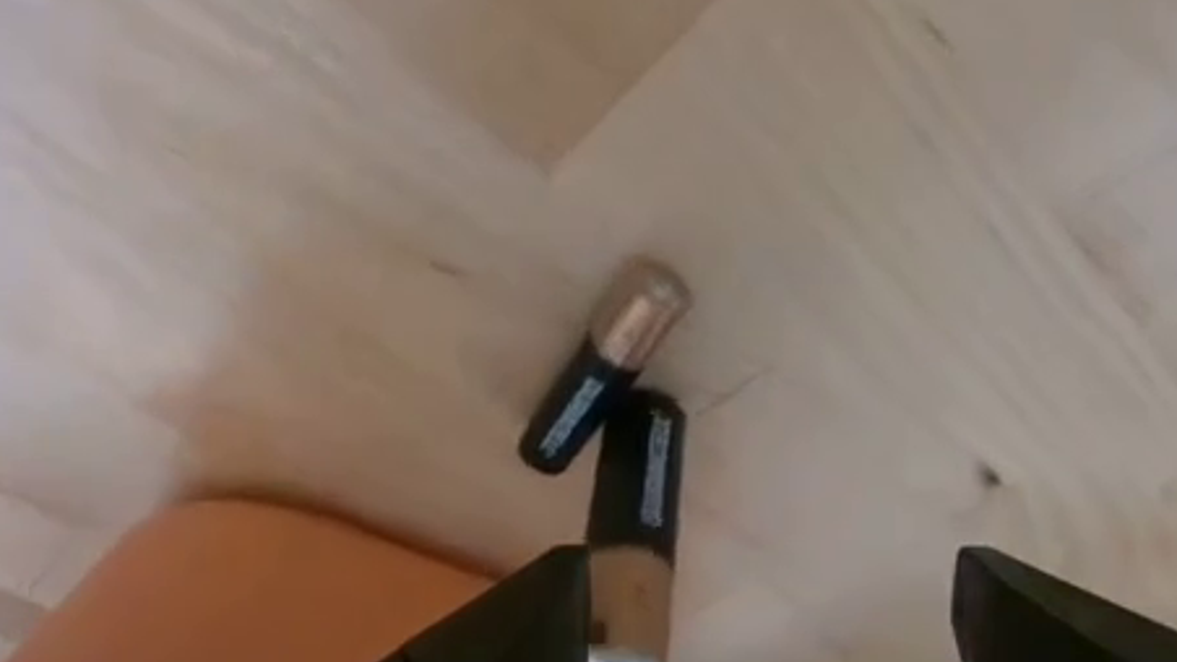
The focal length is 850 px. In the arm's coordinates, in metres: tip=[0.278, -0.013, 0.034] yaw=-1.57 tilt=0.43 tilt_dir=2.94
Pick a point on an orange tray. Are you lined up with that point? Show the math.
Orange tray: pixel (230, 618)
Going straight down, the gripper lands at: (788, 375)
Gap right in the picture ≈ -0.094 m
Gap up in the picture ≈ -0.037 m
Picture right, in the arm's axes = (cos(yaw), sin(yaw)) = (cos(-1.57), sin(-1.57)) = (0.001, -1.000)
Picture up, in the arm's axes = (-sin(yaw), cos(yaw)) = (1.000, 0.001)
Move = gap right × picture right + gap up × picture up = -0.094 × (0.001, -1.000) + (-0.037) × (1.000, 0.001) = (-0.037, 0.094) m
Target = tip + move = (0.278, -0.013) + (-0.037, 0.094) = (0.241, 0.081) m
Length of the move = √((-0.037)² + 0.094²) = 0.101 m
Lined up (within 0.02 m)? 0.101 ≥ 0.02, so no
